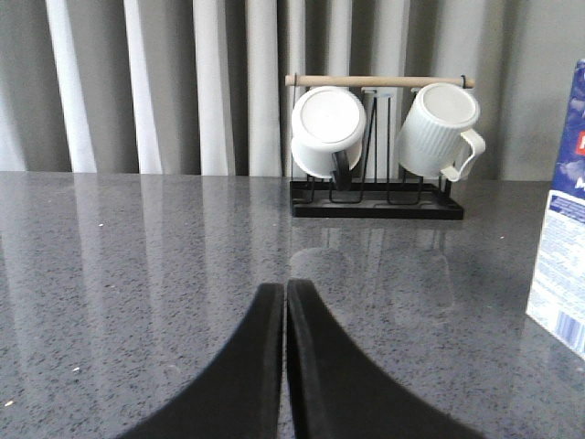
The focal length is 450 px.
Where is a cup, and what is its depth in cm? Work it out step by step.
Location: (443, 113)
Edges: (425, 176), (465, 91)
Size in pixels = √((465 − 425)² + (176 − 91)²) = 94 px
Physical size ≈ 11.1 cm
Depth = focal length × physical size ÷ size in pixels = 450 × 11.1 ÷ 94 = 53.1 cm
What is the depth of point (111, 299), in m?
0.379
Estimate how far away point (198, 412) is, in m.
0.063
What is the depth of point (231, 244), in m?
0.490
